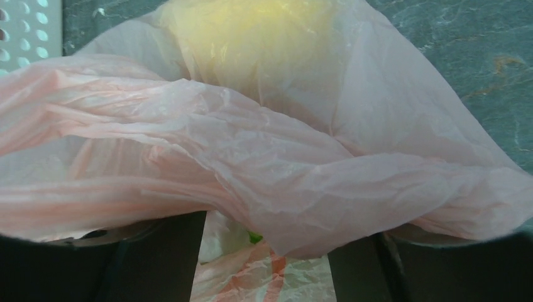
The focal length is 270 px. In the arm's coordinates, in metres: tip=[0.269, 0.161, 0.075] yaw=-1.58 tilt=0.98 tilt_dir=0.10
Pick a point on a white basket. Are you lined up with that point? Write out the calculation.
White basket: pixel (30, 17)
Spot straight below the gripper: (263, 183)
Error right in the picture ≈ -0.196 m
Error up in the picture ≈ 0.133 m
Picture right, in the arm's axes = (cos(yaw), sin(yaw)) = (cos(-1.58), sin(-1.58)) = (-0.009, -1.000)
Picture up, in the arm's axes = (-sin(yaw), cos(yaw)) = (1.000, -0.009)
Move = error right × picture right + error up × picture up = -0.196 × (-0.009, -1.000) + 0.133 × (1.000, -0.009) = (0.135, 0.195) m
Goal = tip + move = (0.269, 0.161) + (0.135, 0.195) = (0.404, 0.356) m
Distance to move = √(0.135² + 0.195²) = 0.237 m
Lined up (within 0.02 m)? 0.237 ≥ 0.02, so no
